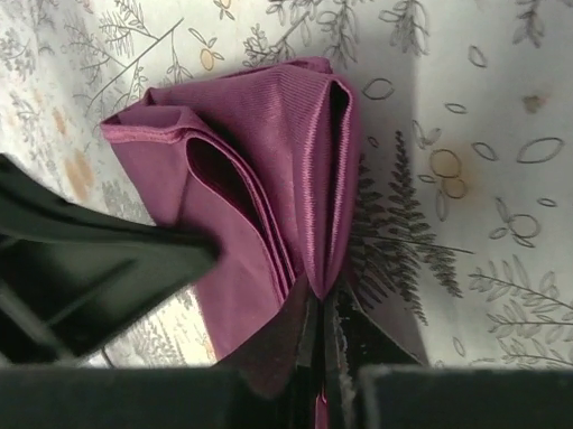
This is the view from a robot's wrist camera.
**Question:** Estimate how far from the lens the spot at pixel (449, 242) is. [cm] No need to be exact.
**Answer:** 13 cm

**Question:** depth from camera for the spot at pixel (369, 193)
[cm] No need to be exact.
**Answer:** 15 cm

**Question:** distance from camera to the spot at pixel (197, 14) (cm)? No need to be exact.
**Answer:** 18 cm

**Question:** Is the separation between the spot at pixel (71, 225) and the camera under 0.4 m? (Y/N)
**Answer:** Y

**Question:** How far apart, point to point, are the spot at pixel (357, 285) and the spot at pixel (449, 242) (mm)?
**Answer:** 47 mm

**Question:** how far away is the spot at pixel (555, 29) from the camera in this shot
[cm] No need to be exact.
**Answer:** 9 cm

